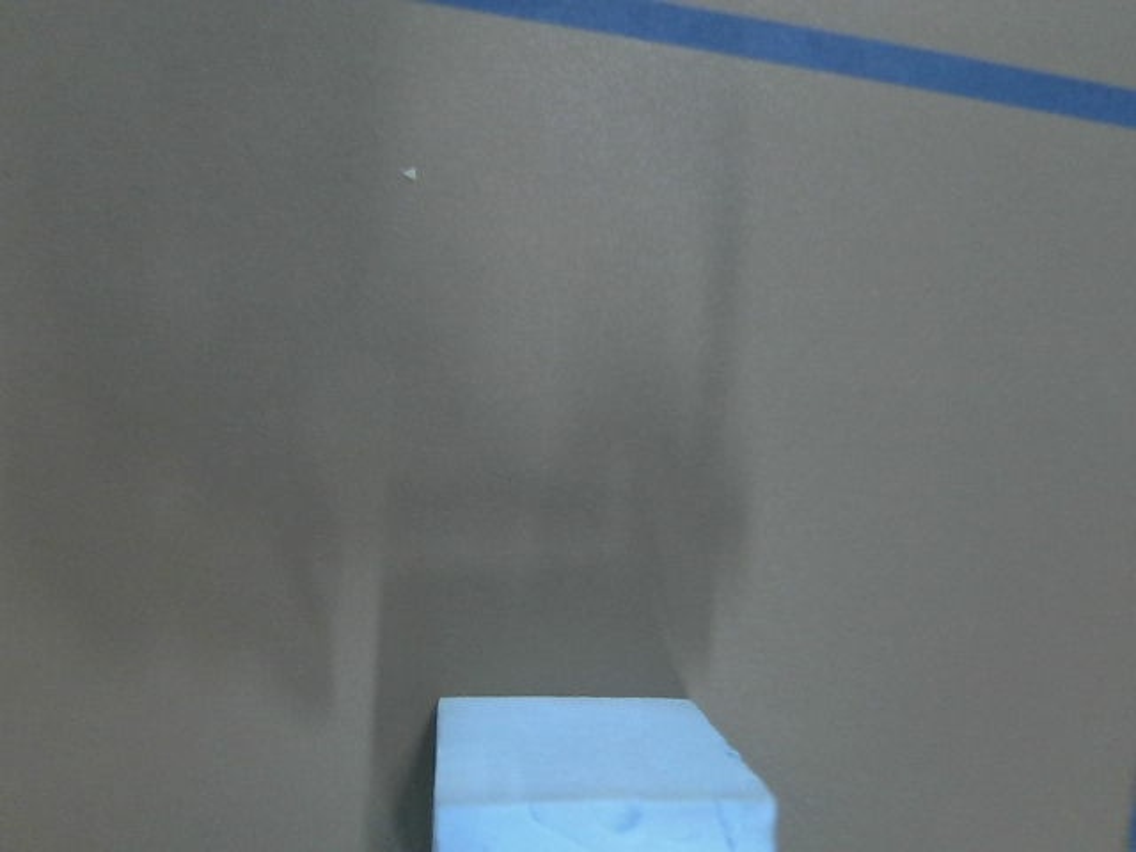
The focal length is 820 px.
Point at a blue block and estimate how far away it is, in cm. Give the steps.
Position in the image: (538, 773)
Endpoints: (435, 774), (755, 774)
Size in pixels = 755 − 435 = 320 px
Real size ≈ 6.1 cm
Depth = focal length × real size ÷ size in pixels = 820 × 6.1 ÷ 320 = 15.6 cm
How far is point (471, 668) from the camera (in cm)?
19.5
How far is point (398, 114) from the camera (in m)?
0.19
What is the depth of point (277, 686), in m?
0.19
